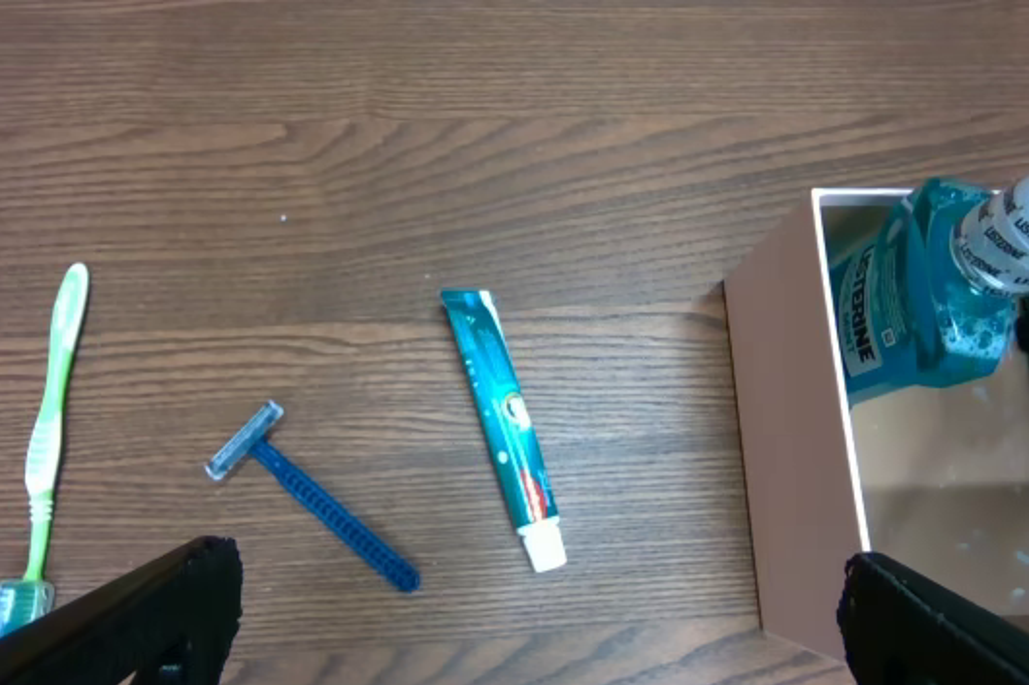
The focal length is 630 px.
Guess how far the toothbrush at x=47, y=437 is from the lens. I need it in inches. ~11.9 in
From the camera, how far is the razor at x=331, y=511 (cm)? ~29.9 cm
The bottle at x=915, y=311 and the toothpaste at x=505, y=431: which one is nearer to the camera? the bottle
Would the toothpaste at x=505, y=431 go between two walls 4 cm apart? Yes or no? yes
